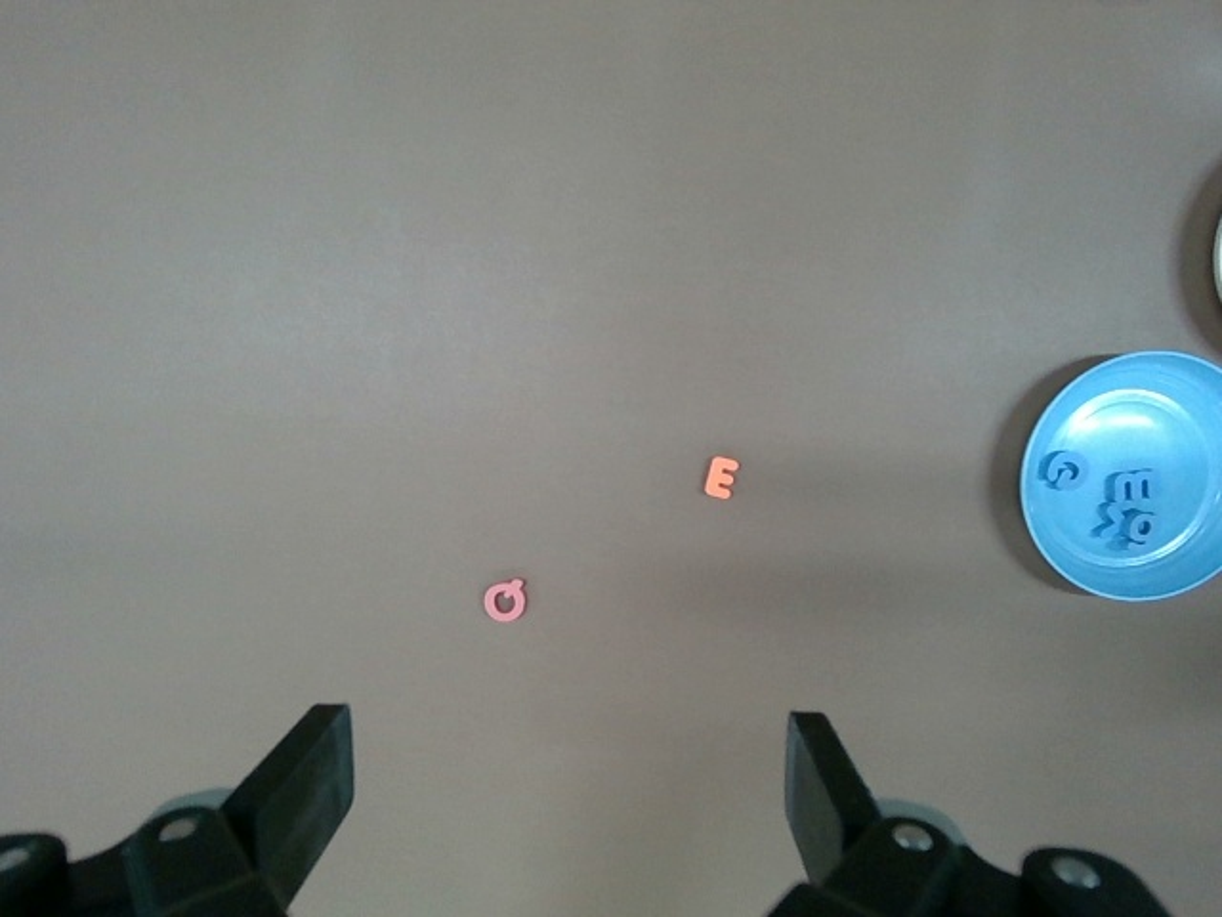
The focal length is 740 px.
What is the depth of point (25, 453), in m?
0.60
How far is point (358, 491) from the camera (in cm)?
60.2
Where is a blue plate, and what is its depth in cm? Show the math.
Position in the image: (1121, 463)
Edge pixels: (1120, 358), (1120, 598)
Apparent span = 598 - 358 = 240 px
Physical span ≈ 19.3 cm
Depth = focal length · physical span / apparent span = 740 · 19.3 / 240 = 59.5 cm
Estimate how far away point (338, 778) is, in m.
0.14
